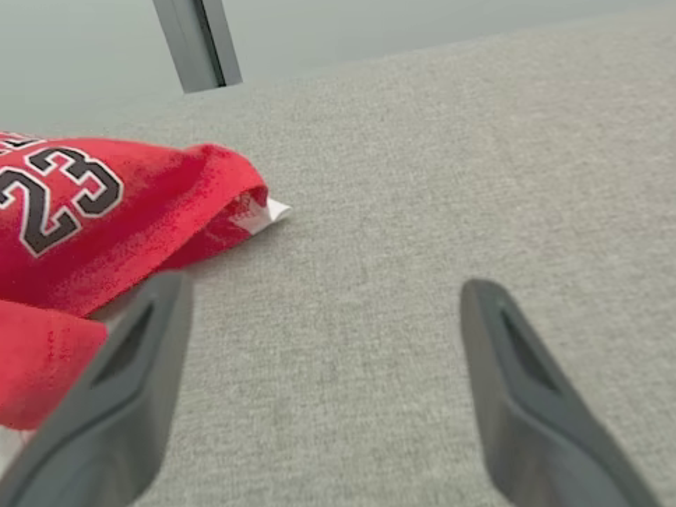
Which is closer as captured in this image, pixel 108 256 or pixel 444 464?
pixel 444 464

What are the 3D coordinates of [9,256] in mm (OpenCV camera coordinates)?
(-97, 1, 199)

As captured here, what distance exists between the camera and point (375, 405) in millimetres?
187

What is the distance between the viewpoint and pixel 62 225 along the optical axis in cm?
20.9

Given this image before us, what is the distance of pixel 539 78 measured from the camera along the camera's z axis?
0.33m

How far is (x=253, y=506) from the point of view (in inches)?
6.66

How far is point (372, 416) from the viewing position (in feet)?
0.60

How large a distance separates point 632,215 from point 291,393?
5.21 inches

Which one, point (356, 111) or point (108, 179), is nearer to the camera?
point (108, 179)

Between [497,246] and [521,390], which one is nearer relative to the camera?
[521,390]

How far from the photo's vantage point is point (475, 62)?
37.2 centimetres

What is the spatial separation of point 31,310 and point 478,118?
0.665 feet

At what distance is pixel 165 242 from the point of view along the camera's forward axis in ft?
0.76

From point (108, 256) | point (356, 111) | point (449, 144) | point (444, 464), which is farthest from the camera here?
point (356, 111)

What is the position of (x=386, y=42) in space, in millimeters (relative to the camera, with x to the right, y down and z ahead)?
(48, -209, 675)

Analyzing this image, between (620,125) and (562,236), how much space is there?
8.3cm

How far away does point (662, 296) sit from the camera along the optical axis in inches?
7.98

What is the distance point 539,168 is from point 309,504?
161 mm

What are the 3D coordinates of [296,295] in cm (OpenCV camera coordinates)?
(-1.4, 1.4, 22.6)

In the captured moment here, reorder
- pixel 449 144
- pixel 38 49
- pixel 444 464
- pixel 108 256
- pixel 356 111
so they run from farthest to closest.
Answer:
pixel 38 49 → pixel 356 111 → pixel 449 144 → pixel 108 256 → pixel 444 464

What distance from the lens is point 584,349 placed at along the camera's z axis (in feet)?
0.62

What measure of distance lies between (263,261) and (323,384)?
64 mm
